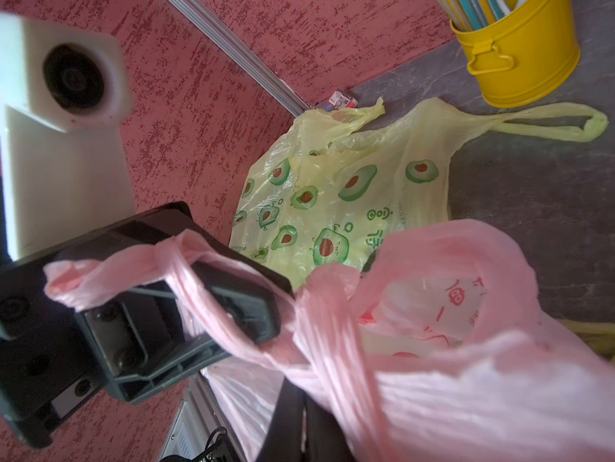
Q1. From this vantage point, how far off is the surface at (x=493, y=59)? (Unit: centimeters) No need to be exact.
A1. ~28 centimeters

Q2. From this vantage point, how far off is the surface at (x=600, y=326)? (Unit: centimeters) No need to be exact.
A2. ~21 centimeters

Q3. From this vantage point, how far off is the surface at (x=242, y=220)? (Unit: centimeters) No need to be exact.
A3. ~61 centimeters

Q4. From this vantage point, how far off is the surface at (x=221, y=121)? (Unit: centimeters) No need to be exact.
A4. ~65 centimeters

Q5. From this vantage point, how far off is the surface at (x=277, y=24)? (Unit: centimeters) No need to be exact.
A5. ~56 centimeters

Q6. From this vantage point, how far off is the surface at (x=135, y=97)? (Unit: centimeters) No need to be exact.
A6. ~53 centimeters

